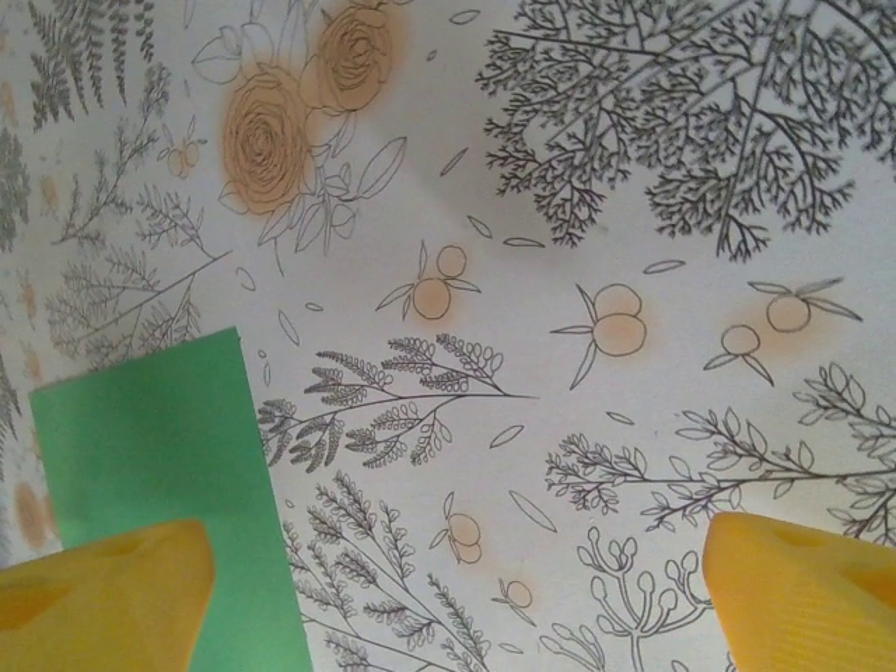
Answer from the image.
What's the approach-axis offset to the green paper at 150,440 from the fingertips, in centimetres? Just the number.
11.8

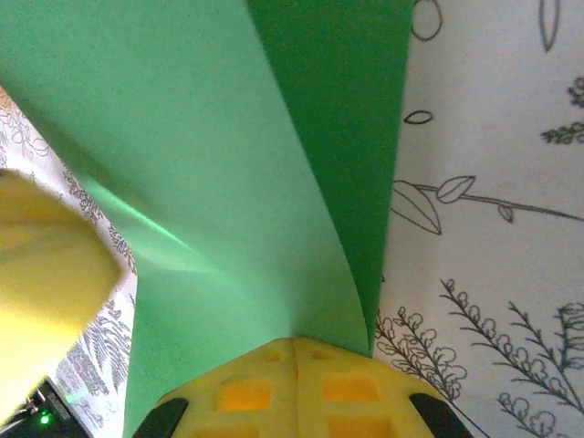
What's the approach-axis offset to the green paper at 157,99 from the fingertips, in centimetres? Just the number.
2.0

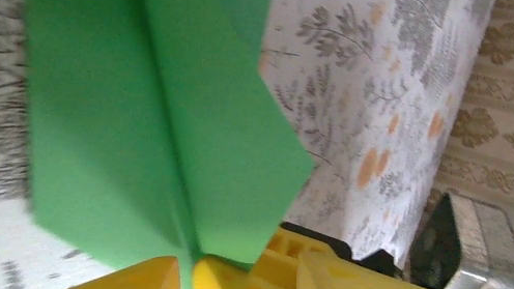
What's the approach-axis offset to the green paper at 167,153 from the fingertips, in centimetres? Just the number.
6.1

